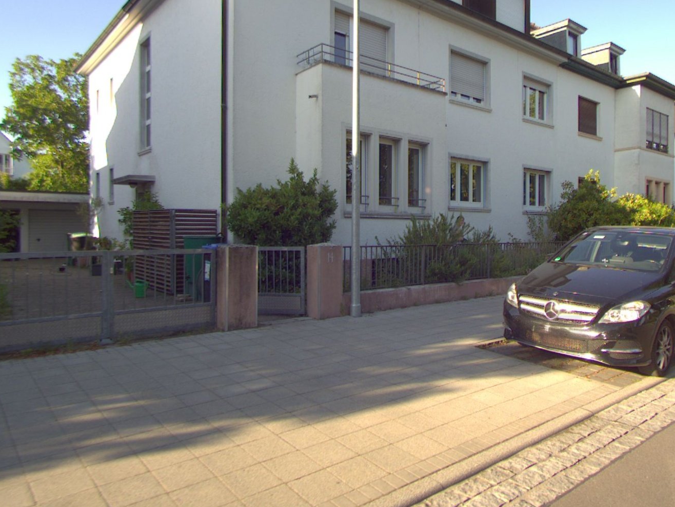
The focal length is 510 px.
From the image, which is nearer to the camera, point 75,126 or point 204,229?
point 204,229

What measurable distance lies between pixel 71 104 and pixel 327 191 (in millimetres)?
29232

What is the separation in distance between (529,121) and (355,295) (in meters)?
11.6

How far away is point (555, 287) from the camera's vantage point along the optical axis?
221 inches

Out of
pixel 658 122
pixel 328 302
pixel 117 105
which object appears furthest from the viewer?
pixel 658 122

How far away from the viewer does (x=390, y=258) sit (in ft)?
33.2

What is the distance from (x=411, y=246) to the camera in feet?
33.2

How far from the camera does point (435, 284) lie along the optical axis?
31.9ft

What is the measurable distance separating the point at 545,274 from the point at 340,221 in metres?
5.38

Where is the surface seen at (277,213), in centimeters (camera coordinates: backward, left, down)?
(-933, 108, -70)

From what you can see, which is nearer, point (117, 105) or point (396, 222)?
point (396, 222)

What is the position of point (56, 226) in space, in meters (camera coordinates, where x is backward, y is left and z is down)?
(-24.09, 12.97, -1.20)

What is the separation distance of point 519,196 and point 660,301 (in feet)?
39.0

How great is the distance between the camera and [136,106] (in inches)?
605

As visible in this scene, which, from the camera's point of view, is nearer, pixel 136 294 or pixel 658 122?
pixel 136 294

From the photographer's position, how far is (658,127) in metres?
21.2

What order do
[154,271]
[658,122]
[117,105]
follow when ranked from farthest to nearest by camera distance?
1. [658,122]
2. [117,105]
3. [154,271]

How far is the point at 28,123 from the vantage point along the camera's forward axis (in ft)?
101

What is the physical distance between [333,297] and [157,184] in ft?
25.9

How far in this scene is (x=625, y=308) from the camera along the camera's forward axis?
5.37 m

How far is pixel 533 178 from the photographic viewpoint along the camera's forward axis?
1896cm

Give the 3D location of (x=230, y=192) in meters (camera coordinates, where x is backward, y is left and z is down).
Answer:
(-10.52, 2.20, -1.21)

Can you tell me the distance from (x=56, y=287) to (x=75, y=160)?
970 inches
